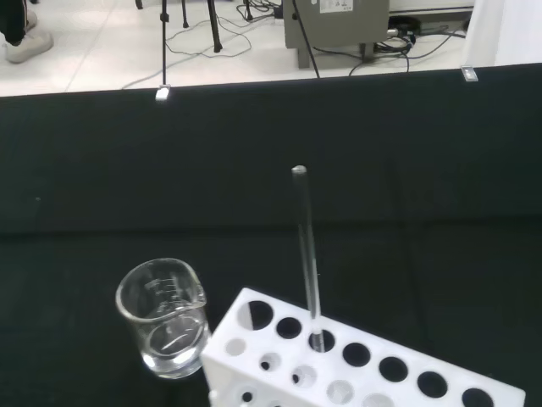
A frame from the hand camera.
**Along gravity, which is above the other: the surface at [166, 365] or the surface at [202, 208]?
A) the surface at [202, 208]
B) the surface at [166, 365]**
B

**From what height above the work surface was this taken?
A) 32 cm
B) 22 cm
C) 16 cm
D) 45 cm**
D

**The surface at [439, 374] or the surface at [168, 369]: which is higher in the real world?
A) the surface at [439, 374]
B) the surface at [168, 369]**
A

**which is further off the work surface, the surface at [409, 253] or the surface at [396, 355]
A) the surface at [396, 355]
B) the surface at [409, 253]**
A

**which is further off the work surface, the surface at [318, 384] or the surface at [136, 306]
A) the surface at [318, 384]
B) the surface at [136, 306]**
A

